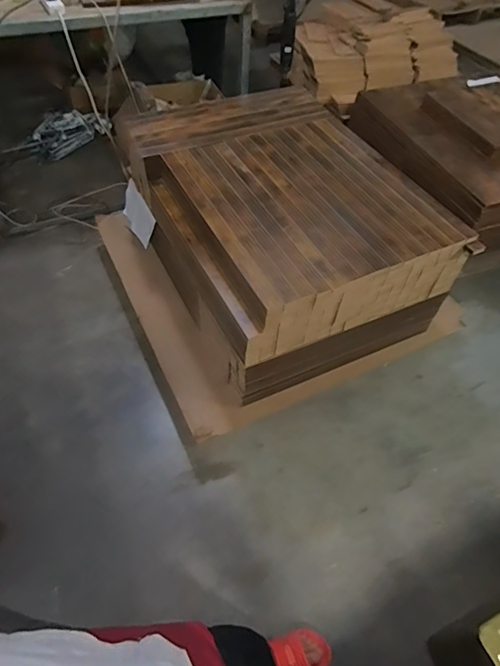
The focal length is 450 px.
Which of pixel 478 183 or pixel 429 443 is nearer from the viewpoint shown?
pixel 429 443

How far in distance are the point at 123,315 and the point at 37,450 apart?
2.114ft

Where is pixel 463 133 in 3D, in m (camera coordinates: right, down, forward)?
(0.926, -0.864, 1.930)

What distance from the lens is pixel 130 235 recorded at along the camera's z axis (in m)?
1.941

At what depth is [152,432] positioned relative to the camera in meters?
1.507

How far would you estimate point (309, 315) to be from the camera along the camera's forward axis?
1180 mm

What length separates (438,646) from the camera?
1.127 m

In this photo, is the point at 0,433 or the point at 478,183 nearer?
the point at 0,433

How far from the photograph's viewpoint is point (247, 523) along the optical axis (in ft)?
4.377

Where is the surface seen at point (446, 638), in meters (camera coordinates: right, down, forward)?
(0.497, 0.775, 1.130)

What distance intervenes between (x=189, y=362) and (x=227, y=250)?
46.5cm

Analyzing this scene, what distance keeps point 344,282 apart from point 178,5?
4.524 ft

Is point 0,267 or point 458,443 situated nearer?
point 458,443

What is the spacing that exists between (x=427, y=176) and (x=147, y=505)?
68.46 inches

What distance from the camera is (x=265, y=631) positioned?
116.1 centimetres

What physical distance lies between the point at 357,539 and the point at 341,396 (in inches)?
18.66

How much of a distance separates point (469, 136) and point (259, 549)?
1.834m

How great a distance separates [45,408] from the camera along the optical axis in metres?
1.550

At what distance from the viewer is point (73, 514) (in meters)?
1.312

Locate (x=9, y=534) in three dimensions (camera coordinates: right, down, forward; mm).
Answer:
(-664, 557, 1233)

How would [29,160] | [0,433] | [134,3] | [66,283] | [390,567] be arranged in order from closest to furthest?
[390,567], [0,433], [134,3], [66,283], [29,160]

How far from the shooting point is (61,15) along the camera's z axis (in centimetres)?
157.6

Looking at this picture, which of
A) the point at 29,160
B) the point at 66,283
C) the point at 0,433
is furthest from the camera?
the point at 29,160
